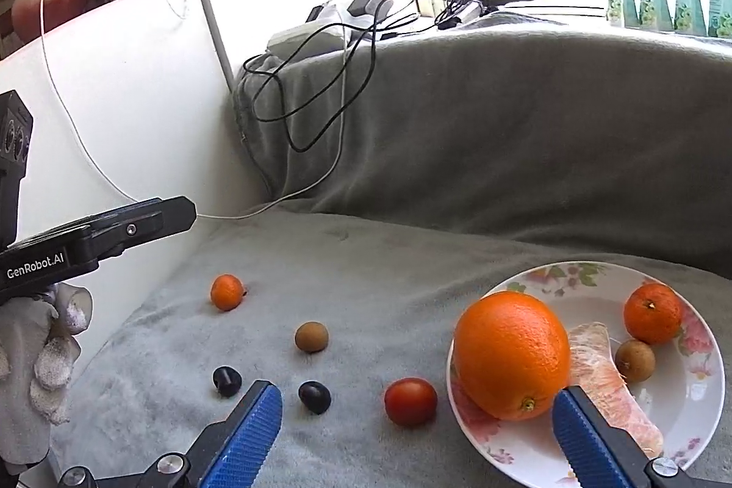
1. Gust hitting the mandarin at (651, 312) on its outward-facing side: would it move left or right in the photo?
Left.
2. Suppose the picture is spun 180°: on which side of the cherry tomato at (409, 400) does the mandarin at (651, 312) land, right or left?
Left.
